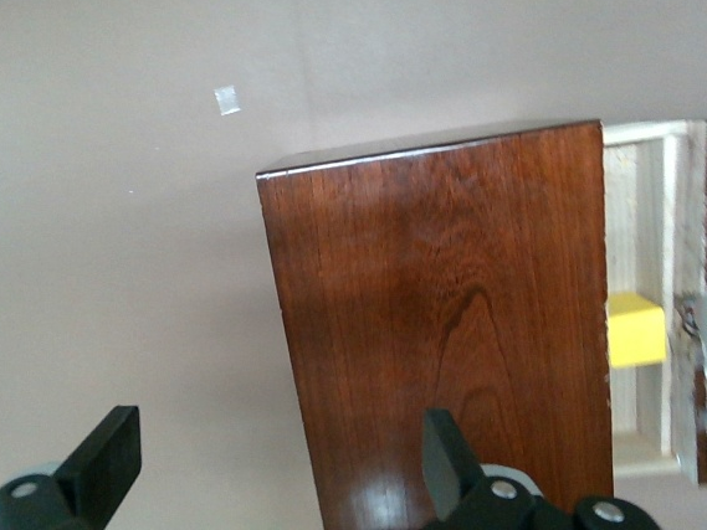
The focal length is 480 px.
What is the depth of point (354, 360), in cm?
39.9
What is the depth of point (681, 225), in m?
0.398
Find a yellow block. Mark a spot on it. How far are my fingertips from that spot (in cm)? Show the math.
Where the fingertips would meet: at (283, 419), depth ≈ 16.4 cm
Yellow block: at (636, 319), depth ≈ 41.3 cm
Ahead = object depth - fingertip depth = 41.3 - 16.4 = 24.9 cm
Right of the fingertips ≈ 29.0 cm
Down from the fingertips ≈ 0.9 cm
Straight-line distance = sqrt(ahead^2 + right^2 + down^2) = sqrt(24.9^2 + 29.0^2 + 0.9^2) = 38.2 cm
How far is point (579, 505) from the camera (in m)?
0.097
